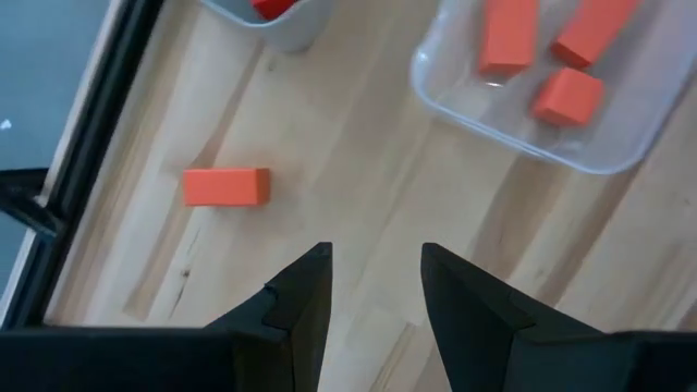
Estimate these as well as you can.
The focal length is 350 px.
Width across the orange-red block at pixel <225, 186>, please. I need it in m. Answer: Something like 0.030 metres.
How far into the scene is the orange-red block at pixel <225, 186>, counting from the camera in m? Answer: 0.274 metres, roughly.
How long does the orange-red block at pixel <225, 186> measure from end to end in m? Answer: About 0.068 metres.
